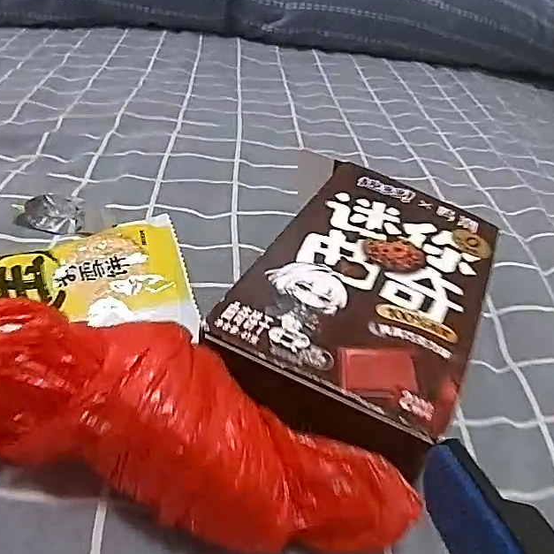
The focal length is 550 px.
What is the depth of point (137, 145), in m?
0.392
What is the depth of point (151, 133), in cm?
41.0
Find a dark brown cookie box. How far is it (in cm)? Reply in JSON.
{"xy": [359, 298], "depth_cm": 19.9}
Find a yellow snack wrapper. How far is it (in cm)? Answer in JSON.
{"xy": [76, 280], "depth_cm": 24.2}
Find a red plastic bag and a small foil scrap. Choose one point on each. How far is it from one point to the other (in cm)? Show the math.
Red plastic bag: pixel (129, 421), depth: about 14.4 cm
Small foil scrap: pixel (49, 211), depth: about 30.9 cm
Difference across the image: about 11.2 cm
Depth difference = 30.9 - 14.4 = 16.5 cm
Total distance = sqrt(difference across the image^2 + depth difference^2) = sqrt(11.2^2 + 16.5^2) = 19.9 cm
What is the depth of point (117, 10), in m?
0.636
